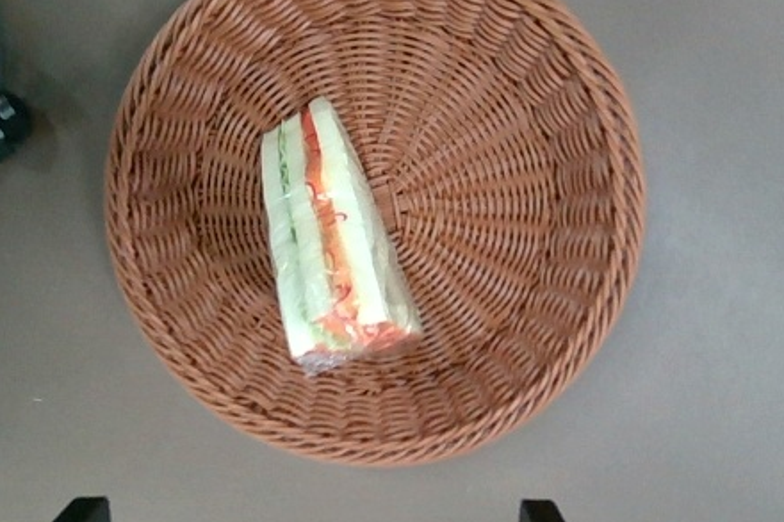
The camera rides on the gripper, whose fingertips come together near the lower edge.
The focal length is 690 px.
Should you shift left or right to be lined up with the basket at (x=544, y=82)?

Right.

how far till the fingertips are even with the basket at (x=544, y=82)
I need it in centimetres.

23.6 cm.

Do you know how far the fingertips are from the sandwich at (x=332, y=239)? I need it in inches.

7.3 in.

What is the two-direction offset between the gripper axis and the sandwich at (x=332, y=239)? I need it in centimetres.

0.6 cm to the left and 4.6 cm up.

